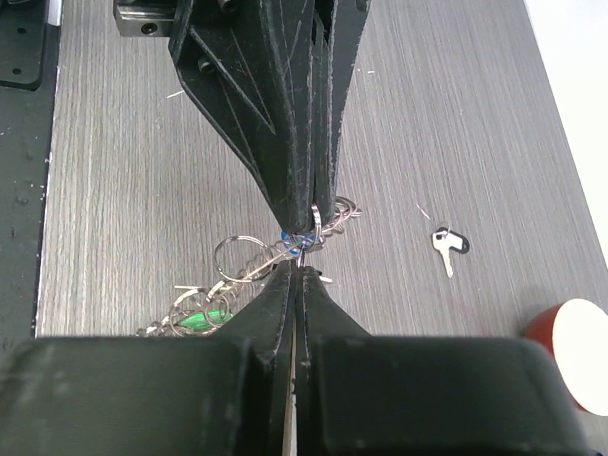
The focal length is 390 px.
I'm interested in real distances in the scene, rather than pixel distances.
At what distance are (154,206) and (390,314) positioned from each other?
0.246m

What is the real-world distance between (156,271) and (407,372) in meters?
0.313

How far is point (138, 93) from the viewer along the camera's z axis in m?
0.355

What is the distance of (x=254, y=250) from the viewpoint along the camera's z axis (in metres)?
0.356

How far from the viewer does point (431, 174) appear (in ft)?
1.552

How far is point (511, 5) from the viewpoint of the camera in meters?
0.668

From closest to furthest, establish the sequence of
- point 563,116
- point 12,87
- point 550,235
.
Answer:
point 12,87
point 550,235
point 563,116

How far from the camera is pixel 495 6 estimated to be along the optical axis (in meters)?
0.646

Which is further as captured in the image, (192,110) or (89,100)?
(192,110)

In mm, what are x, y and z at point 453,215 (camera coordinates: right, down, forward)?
(179, -15, 468)

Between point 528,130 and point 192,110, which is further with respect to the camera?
point 528,130

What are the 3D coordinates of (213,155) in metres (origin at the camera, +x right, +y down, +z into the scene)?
(-0.085, -0.068, 0.367)

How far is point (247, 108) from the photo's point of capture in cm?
14.4

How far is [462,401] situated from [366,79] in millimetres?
490

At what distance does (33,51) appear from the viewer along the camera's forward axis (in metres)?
0.320

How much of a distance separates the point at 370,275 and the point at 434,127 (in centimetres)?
22.7

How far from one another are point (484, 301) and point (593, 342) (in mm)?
125

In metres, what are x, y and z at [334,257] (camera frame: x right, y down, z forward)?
(0.030, 0.029, 0.387)

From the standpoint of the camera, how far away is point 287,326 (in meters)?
0.087

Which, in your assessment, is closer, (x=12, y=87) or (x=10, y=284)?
(x=10, y=284)

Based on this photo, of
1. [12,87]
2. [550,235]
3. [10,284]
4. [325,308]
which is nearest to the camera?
[325,308]

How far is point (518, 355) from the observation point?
0.110ft

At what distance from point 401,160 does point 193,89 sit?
34.8cm
